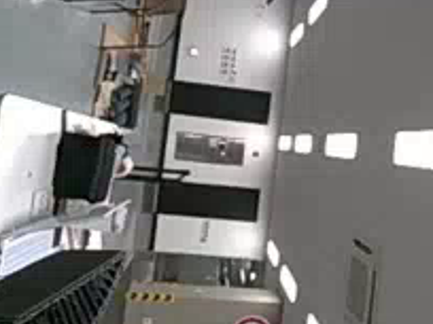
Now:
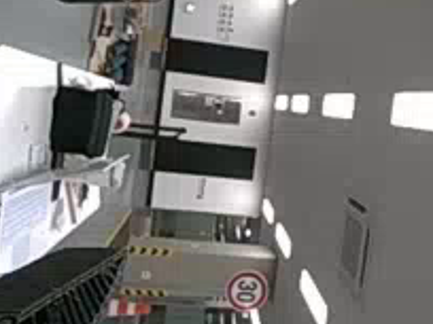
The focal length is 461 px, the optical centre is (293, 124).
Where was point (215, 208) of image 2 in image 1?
[219, 251]
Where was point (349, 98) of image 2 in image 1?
[351, 138]
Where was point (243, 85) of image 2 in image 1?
[245, 127]
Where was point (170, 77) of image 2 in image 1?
[174, 119]
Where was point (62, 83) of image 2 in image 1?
[66, 130]
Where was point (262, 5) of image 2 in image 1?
[263, 47]
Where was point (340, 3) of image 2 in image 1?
[340, 44]
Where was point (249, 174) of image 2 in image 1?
[253, 216]
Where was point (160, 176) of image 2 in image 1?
[163, 219]
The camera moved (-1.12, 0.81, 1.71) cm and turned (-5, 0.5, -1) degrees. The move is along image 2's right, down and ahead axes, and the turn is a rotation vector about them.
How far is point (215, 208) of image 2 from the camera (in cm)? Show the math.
Same point in image 1: (219, 251)
Lens distortion: small
Corrected for the turn = (219, 251) rotated by (5, -0.5, 1) degrees = (215, 207)
Disparity in y = 207 - 208 = -1 px, too small to triangulate
Depth ≈ 892.5 cm
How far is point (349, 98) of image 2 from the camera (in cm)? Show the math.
Same point in image 1: (351, 138)
Lens distortion: small
Corrected for the turn = (351, 138) rotated by (5, -0.5, 1) degrees = (347, 99)
Disparity in x = 347 - 349 = -2 px, too small to triangulate
Depth ≈ 505.4 cm
